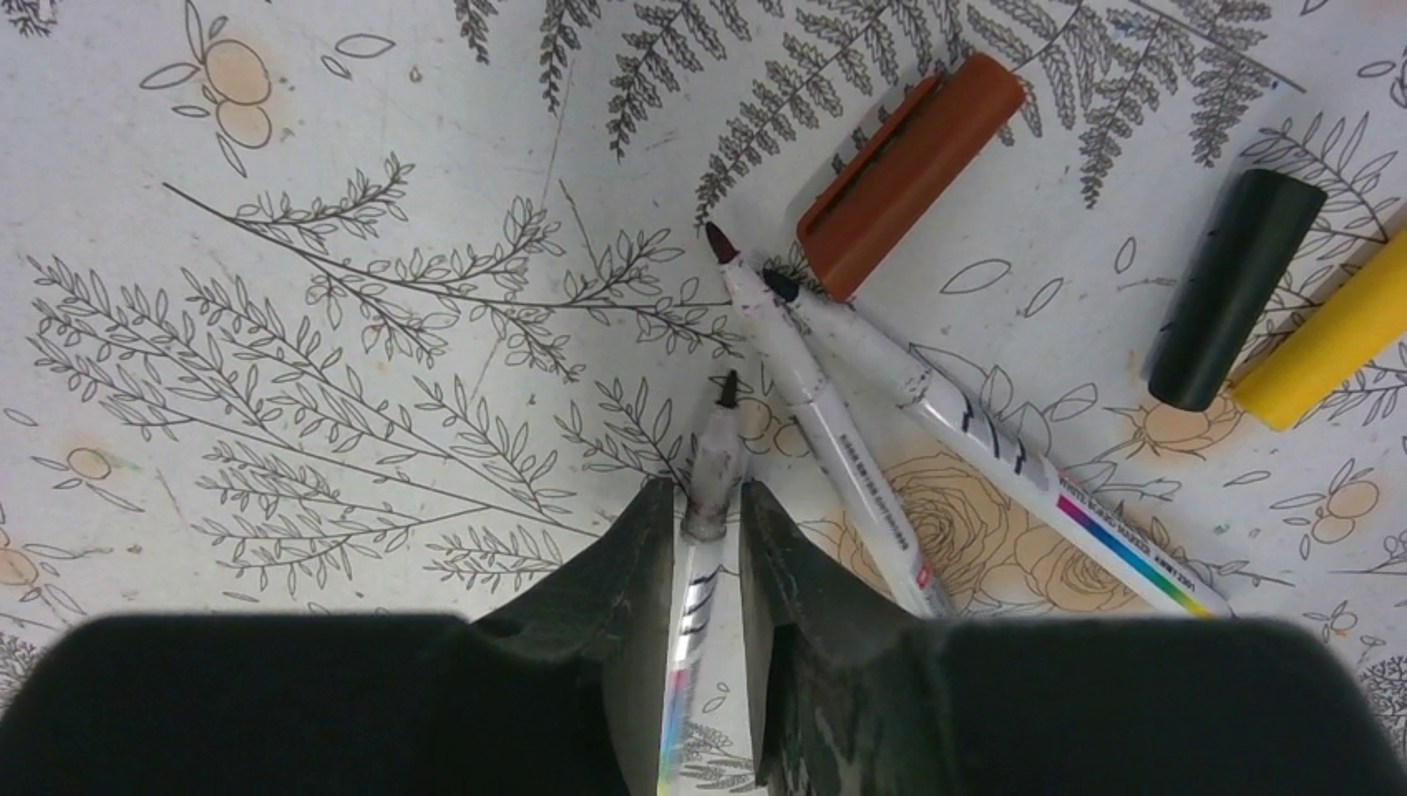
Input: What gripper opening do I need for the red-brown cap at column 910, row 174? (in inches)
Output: about 0.6 inches
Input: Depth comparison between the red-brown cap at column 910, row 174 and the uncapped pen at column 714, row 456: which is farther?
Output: the uncapped pen
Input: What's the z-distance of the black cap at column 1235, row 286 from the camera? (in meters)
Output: about 0.121 meters
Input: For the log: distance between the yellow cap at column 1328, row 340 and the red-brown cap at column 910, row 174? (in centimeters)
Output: about 8.3 centimeters
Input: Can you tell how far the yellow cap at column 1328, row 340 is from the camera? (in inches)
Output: about 5.0 inches
